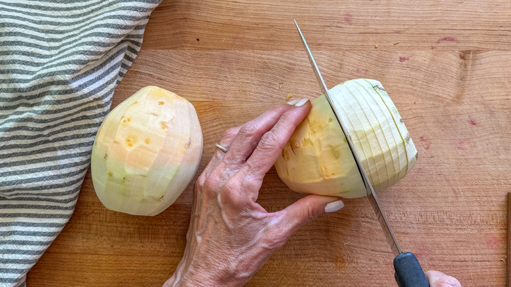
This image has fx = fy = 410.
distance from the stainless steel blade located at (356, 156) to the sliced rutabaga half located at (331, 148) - 20 mm
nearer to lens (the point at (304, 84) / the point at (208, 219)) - the point at (208, 219)
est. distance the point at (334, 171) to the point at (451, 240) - 157 mm
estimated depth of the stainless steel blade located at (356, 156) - 302 mm
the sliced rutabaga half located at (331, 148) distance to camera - 313 mm
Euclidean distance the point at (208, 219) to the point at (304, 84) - 158 mm
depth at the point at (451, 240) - 384 mm
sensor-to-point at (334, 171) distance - 315 mm
